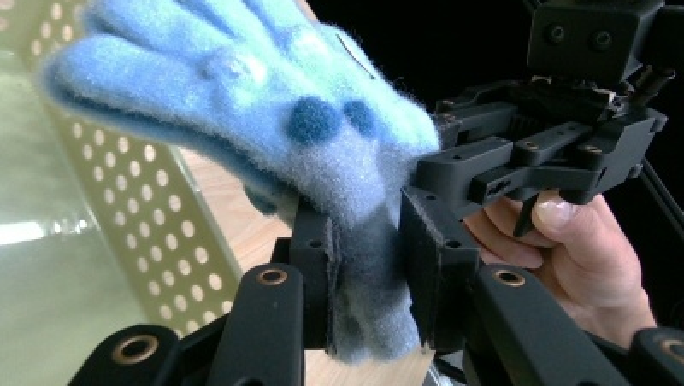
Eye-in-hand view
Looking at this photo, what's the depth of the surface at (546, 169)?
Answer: About 13.6 centimeters
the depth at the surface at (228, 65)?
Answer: About 8.2 centimeters
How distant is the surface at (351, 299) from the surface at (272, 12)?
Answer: About 7.8 centimeters
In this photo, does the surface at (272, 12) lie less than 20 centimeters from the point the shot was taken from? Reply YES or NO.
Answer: YES
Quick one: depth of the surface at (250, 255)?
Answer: About 29.9 centimeters
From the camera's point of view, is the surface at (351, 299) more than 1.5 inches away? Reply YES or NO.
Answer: YES
